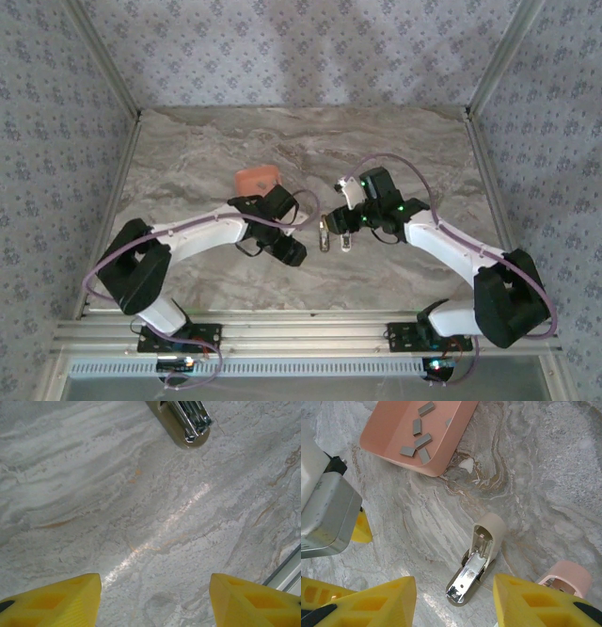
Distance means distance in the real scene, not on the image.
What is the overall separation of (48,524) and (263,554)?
0.191 metres

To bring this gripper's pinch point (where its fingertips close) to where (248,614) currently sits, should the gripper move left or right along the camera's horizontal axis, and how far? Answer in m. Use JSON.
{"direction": "right", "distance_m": 0.028}

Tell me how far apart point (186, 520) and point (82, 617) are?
0.328ft

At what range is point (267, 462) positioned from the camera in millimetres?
161

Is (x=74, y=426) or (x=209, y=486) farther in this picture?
(x=209, y=486)

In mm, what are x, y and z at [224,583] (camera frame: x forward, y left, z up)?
(76, -30, -29)

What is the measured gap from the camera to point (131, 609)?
0.148 metres

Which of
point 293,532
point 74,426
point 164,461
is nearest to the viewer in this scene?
point 74,426

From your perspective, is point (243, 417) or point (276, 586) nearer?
point (243, 417)

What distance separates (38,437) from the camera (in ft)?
0.349

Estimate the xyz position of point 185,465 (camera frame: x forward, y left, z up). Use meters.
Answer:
(0.138, -0.025, 0.036)

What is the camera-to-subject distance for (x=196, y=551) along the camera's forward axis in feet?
0.513

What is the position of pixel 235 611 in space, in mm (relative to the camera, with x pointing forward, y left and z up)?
(66, -30, -35)

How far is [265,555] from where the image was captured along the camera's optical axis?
18.3 centimetres

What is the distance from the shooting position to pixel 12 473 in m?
0.106

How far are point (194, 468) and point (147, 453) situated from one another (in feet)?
0.126

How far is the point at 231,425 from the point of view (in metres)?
0.143

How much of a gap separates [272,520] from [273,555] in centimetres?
3.8

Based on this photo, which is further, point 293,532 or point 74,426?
point 293,532

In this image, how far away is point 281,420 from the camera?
0.515ft

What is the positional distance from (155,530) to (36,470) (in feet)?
0.284

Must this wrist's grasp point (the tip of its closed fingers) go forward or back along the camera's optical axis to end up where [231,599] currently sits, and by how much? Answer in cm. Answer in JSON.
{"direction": "back", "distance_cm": 2.5}

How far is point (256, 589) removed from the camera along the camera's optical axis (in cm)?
7.1

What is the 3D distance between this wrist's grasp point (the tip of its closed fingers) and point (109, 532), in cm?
5.4

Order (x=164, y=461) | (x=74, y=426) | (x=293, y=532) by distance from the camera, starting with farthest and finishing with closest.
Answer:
(x=293, y=532) > (x=164, y=461) > (x=74, y=426)

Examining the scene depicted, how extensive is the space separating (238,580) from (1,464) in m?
0.137

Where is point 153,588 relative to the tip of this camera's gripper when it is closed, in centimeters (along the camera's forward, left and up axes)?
(5.8, 0.1, -2.6)
